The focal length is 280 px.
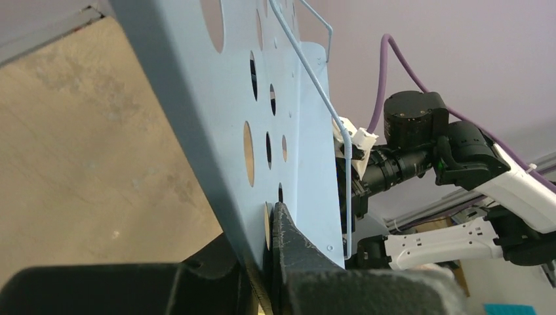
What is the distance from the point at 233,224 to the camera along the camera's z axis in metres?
0.071

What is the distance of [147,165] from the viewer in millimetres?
498

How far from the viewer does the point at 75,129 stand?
17.54 inches

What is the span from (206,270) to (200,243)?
45.9cm

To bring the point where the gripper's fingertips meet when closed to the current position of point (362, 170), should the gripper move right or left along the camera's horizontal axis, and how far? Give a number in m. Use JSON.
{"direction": "right", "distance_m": 0.109}

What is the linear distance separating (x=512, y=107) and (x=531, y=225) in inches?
13.35

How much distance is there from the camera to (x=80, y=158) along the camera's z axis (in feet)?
1.407

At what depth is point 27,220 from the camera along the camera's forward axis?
0.353 meters

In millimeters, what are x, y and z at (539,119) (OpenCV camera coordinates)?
(596, -95, 646)

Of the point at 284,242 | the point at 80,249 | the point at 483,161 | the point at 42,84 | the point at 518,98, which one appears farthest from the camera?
the point at 518,98

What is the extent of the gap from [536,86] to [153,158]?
0.800m

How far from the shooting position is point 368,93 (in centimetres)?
67.5

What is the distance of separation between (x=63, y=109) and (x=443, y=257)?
717 mm

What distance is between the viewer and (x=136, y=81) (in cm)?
57.1

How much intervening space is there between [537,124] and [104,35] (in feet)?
3.239

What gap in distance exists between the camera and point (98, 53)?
0.544 m

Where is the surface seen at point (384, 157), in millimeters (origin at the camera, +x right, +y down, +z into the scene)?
(136, -4, 373)

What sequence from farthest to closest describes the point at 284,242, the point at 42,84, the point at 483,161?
the point at 42,84 > the point at 483,161 > the point at 284,242

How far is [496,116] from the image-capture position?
658 millimetres

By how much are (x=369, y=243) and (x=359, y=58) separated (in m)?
0.409

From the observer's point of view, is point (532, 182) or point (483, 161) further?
point (532, 182)

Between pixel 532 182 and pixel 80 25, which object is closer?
pixel 532 182

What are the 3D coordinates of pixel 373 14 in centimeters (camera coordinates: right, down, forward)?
(18.3, -29.3, 56.1)

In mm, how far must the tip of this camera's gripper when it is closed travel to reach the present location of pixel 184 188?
415

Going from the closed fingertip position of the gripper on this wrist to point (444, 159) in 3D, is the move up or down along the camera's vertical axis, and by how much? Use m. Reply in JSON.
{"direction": "up", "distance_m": 0.025}

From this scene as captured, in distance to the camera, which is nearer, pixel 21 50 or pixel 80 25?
pixel 21 50

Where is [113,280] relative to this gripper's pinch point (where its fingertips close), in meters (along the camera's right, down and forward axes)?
(-0.011, -0.011, -0.117)
